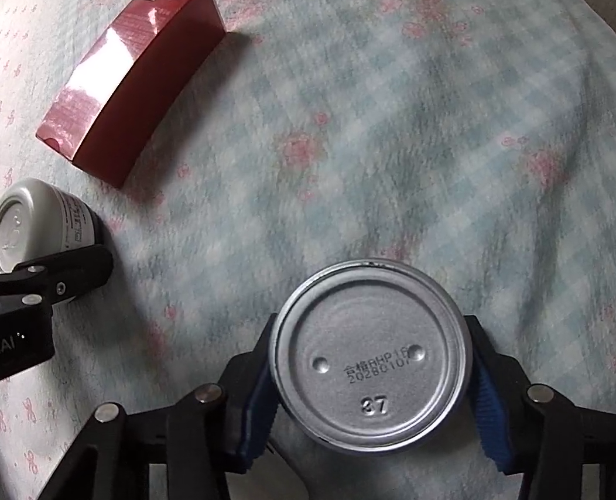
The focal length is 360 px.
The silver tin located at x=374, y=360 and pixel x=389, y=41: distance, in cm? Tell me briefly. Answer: About 13.7 cm.
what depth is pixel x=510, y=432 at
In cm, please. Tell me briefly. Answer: 6.0 cm from the camera.
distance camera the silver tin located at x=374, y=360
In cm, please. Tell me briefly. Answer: Approximately 8.5 cm.
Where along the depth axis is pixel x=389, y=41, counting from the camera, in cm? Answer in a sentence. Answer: It's about 14.2 cm away.
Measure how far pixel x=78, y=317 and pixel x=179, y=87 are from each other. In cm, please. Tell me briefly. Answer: ~12.5 cm
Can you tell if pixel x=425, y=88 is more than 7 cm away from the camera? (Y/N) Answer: Y
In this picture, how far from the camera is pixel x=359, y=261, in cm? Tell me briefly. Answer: Roughly 9.0 cm from the viewpoint.
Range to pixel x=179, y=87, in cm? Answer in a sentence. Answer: I'd say 16.0 cm.
